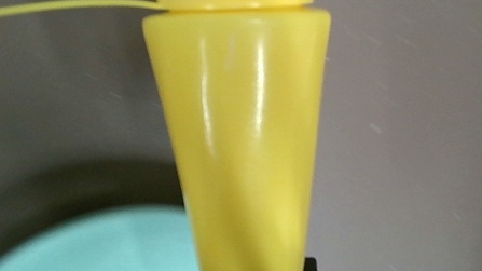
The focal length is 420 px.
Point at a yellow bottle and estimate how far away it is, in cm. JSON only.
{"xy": [236, 48], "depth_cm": 8.7}
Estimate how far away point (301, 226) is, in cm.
11.5
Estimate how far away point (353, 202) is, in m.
0.313
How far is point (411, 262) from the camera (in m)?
0.374
